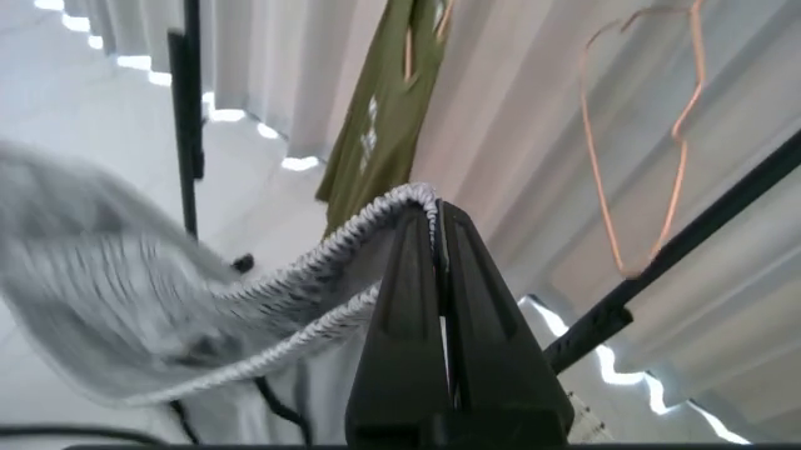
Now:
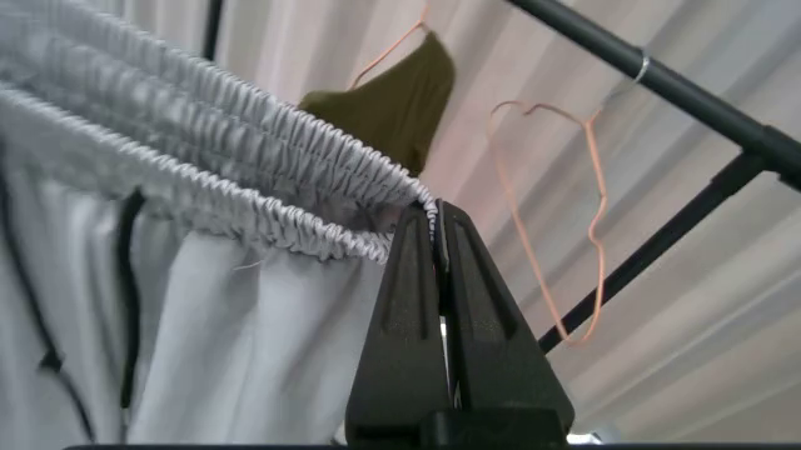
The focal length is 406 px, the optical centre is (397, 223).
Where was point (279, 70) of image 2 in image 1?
[279, 20]
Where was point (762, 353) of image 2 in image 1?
out of view
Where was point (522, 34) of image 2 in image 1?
out of view
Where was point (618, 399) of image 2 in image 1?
[677, 335]
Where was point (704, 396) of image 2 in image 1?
[776, 326]
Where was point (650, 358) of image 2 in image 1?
[713, 290]
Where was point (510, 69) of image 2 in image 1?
out of view
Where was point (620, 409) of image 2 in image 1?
[678, 345]
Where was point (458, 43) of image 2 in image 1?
out of view
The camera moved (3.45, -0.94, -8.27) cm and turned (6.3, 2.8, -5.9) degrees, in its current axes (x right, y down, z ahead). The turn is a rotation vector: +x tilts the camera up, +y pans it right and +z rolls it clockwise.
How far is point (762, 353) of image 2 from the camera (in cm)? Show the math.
Same point in image 1: out of view, so can't triangulate
Depth ≈ 101.8 cm
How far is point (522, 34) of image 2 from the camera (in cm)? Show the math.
Same point in image 1: out of view, so can't triangulate
Depth ≈ 104.0 cm
